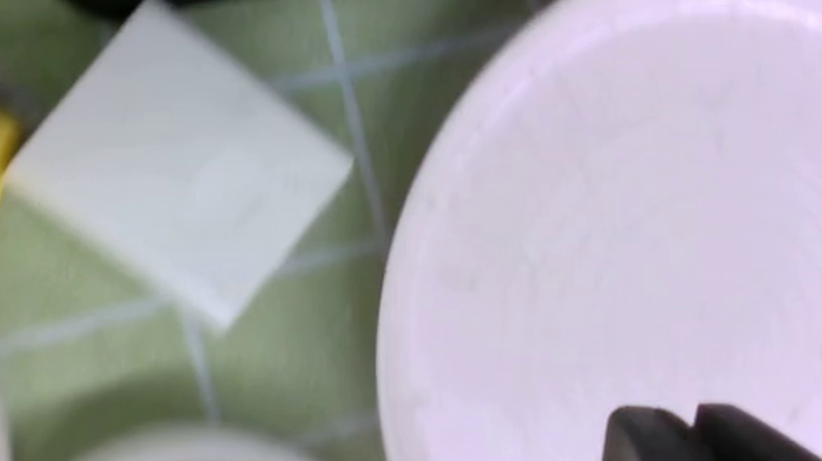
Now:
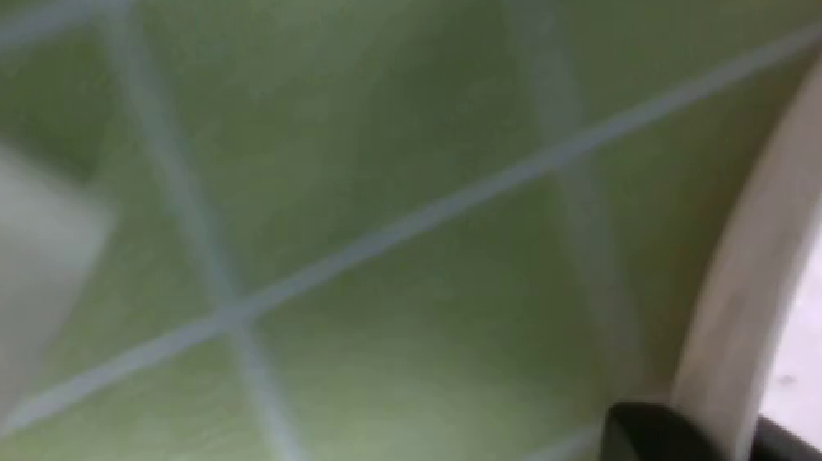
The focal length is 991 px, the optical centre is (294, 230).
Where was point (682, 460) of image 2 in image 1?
on the gripper
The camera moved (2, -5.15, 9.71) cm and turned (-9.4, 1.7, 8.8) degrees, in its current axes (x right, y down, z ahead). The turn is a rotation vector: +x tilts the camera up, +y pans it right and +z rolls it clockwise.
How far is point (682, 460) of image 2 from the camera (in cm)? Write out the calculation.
In image 1: it moves with the camera, so can't triangulate
Estimated depth: about 9.6 cm
